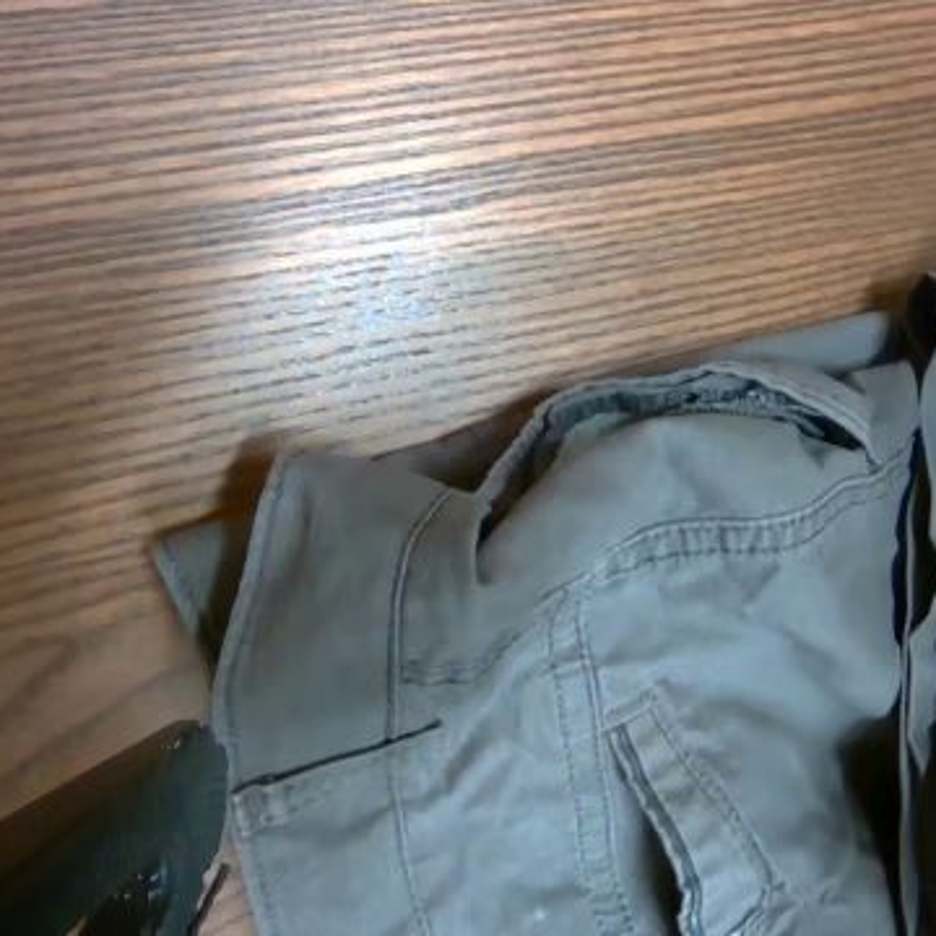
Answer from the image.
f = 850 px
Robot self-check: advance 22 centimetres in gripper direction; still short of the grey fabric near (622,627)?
no
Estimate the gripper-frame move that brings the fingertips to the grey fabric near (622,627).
The gripper should go 1.2 centimetres right, 6.3 centimetres down and 11.1 centimetres forward.
